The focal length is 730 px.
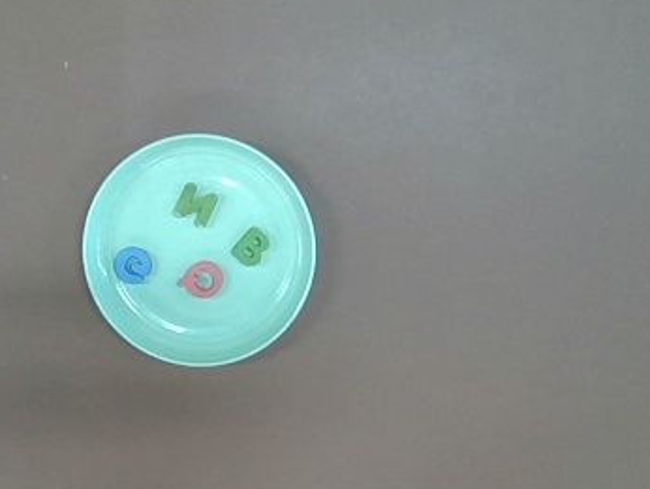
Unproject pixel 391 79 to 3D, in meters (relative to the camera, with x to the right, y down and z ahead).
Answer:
(0.055, -0.137, 0.634)

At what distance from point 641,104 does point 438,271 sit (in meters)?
0.219

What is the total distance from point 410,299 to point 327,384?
10.6cm

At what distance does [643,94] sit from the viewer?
650mm

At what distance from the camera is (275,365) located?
2.139ft

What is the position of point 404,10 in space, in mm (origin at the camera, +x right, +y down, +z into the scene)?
(64, -193, 629)

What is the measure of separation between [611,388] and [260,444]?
12.75 inches

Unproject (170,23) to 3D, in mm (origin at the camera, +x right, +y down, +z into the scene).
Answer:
(-131, -185, 617)

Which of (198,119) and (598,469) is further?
(598,469)

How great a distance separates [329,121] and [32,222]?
0.274 meters

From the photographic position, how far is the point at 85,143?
0.621 metres

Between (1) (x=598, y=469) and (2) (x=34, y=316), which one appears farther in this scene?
(1) (x=598, y=469)

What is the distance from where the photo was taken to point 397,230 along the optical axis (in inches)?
25.50

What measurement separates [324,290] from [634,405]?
30.3 cm

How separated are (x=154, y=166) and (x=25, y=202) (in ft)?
0.396

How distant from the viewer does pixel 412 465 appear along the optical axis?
671 mm

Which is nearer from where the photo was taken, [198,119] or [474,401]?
[198,119]

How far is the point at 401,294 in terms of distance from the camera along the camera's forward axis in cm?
65.3

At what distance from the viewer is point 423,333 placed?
65.8 centimetres

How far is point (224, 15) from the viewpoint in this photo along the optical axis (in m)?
0.619

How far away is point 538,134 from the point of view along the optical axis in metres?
0.647
